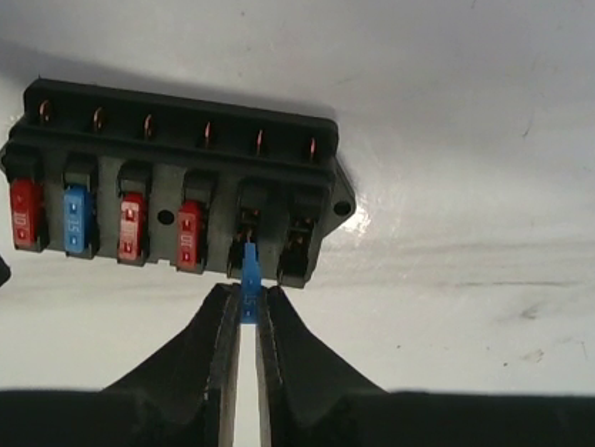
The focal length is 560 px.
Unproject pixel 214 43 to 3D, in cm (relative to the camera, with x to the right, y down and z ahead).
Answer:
(-2.4, -5.2, 16.0)

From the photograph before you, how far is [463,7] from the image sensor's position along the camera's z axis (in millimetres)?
156

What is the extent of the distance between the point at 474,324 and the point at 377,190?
74 millimetres

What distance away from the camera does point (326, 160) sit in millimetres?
164

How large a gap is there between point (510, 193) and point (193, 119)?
106mm

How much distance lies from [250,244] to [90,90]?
0.068 m

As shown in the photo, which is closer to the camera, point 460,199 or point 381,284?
point 460,199

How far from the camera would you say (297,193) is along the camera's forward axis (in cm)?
15.5

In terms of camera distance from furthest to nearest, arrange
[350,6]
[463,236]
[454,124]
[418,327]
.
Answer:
1. [418,327]
2. [463,236]
3. [454,124]
4. [350,6]

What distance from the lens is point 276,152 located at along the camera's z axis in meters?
0.163

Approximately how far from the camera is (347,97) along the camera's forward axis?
0.170 meters

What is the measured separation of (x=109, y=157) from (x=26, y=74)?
4.3cm

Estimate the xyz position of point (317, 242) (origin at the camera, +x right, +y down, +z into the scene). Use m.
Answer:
(0.006, 0.006, 0.168)

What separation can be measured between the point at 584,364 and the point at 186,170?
0.606ft

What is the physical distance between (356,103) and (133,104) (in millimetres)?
66

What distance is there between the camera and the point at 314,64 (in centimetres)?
16.4

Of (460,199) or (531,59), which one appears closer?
(531,59)

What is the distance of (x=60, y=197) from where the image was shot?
0.498 ft

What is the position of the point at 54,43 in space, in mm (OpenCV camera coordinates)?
(-71, -53, 159)

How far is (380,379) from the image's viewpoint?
0.239m

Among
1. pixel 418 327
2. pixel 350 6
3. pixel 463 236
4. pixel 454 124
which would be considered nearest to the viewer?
pixel 350 6

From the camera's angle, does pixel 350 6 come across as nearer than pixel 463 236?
Yes

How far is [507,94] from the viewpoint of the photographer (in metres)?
0.170
